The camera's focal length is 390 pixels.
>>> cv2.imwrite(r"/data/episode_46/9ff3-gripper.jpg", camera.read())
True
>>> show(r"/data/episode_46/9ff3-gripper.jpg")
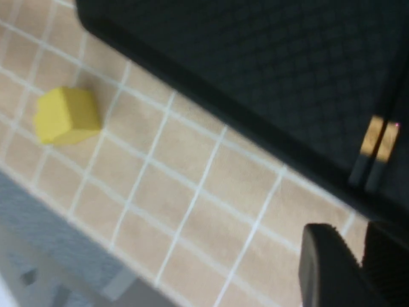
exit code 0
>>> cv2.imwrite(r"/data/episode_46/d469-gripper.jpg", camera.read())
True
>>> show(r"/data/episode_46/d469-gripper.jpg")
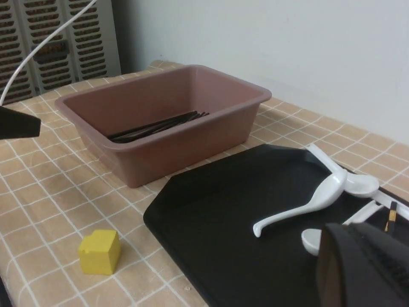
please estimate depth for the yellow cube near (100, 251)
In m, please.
0.42 m
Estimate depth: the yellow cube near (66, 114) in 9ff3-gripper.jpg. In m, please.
0.30 m
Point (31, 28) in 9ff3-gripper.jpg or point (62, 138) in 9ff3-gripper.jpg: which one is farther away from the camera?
Point (31, 28) in 9ff3-gripper.jpg
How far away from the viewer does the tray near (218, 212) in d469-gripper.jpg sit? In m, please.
0.52 m
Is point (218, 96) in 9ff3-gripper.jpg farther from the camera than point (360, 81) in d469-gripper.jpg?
Nope
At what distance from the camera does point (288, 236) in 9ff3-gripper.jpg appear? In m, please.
0.25 m
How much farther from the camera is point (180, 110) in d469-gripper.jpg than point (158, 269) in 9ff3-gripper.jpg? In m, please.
0.51 m
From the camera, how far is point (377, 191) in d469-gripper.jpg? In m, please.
0.53 m
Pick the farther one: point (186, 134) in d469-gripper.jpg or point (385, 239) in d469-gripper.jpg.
Point (186, 134) in d469-gripper.jpg
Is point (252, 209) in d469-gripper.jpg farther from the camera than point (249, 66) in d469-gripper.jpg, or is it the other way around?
Point (249, 66) in d469-gripper.jpg
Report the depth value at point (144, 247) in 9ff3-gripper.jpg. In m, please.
0.30 m
